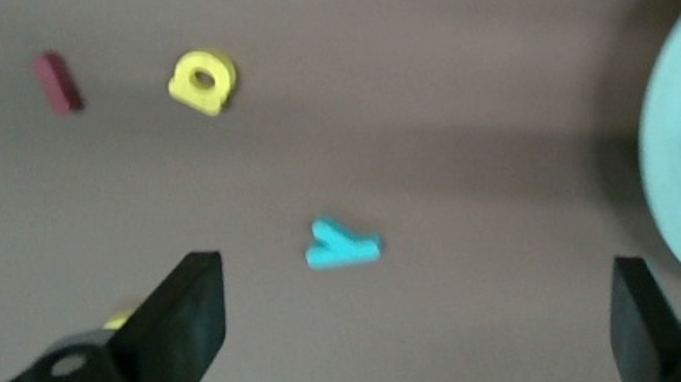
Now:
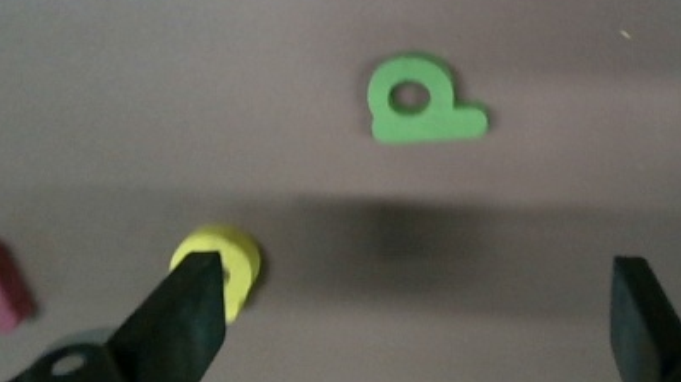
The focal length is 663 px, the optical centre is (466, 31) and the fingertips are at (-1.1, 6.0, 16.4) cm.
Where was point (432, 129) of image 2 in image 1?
out of view
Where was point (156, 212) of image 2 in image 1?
[165, 37]
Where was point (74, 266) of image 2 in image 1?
[108, 74]
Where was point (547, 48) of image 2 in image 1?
out of view
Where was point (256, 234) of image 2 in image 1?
[233, 55]
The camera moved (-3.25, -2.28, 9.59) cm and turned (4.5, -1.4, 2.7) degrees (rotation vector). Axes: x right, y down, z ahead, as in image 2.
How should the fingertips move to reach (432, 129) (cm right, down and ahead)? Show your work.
Same point in image 1: out of view, so can't triangulate
Estimated depth ≈ 18.7 cm
Right of the camera = (x - centre x) × depth / focal length = (432 - 466) × 18.7 / 663 = -1.0 cm
Down from the camera = (y - centre y) × depth / focal length = (129 - 31) × 18.7 / 663 = 2.8 cm
Offset = (right, down, depth) - fingertips = (-1.0, 2.8, 18.7) - (-1.1, 6.0, 16.4) = (0.1, -3.2, 2.3) cm
Between the fingers? no
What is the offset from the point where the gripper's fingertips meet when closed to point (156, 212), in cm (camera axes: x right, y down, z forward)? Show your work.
Same point in image 1: (165, 37)
Lens distortion: small
With the camera's turn undone = (165, 37) rotated by (-4.5, 1.4, -2.7) degrees = (185, 103)
Parallax in y = 103 - 212 = -109 px
Pixels from centre = 103 - 31 = 72 px
Depth = (focal length × move down - pixels from centre × move ahead) / parallax = (663 × (-2.28) - 72 × 9.59) / (-109) = (-1511.64 - 690.48) / (-109) = -2202.12 / (-109) = 20.2 cm
Right of the camera ≈ -9.6 cm
Down from the camera ≈ 5.6 cm
Offset = (right, down, depth) - fingertips = (-9.6, 5.6, 20.2) - (-1.1, 6.0, 16.4) = (-8.5, -0.4, 3.8) cm
Between the fingers? no
